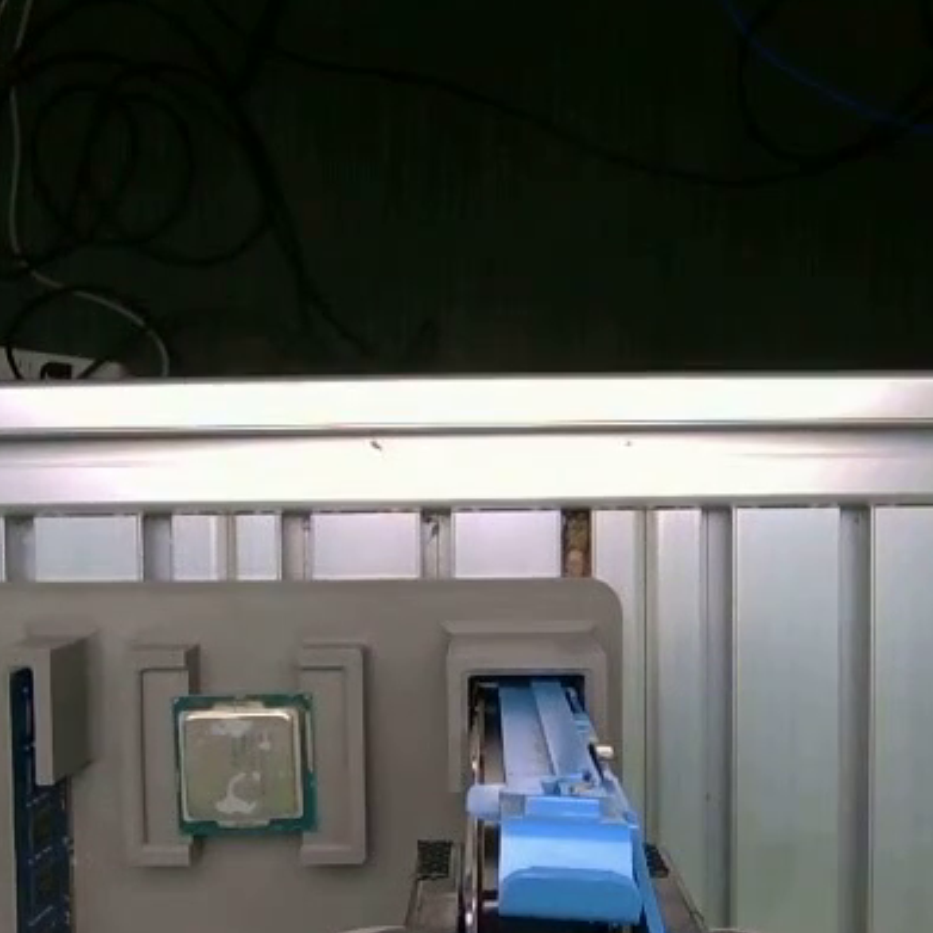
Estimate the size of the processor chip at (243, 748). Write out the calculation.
True size ≈ 3.5 cm
Edges: (241, 697), (248, 828)
Size in pixels = sqrt((248 - 241)^2 + (828 - 697)^2) = 131 px
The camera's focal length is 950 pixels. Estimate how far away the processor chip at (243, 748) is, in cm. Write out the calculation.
Depth = focal length * true size / size in pixels = 950 * 3.5 / 131 = 25.4 cm
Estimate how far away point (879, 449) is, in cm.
27.0
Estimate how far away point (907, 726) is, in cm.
27.2
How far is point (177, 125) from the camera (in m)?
1.10
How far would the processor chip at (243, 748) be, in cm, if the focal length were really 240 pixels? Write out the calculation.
Depth = focal length * true size / size in pixels = 240 * 3.5 / 131 = 6.4 cm
